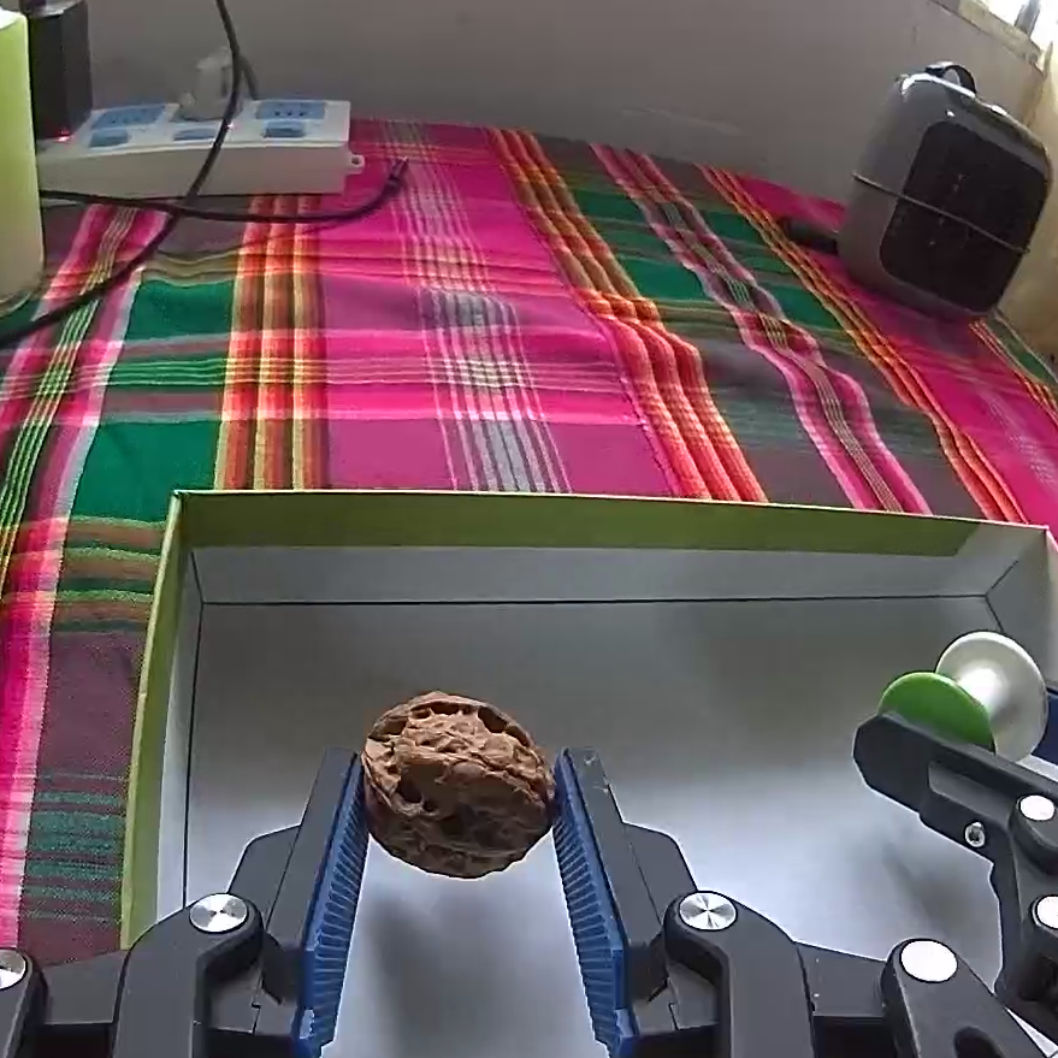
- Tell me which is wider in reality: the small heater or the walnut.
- The small heater
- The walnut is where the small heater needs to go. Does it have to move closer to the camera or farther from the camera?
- Closer
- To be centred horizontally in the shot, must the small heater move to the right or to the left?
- Left
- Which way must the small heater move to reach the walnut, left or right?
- Left
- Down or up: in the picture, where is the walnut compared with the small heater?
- Down
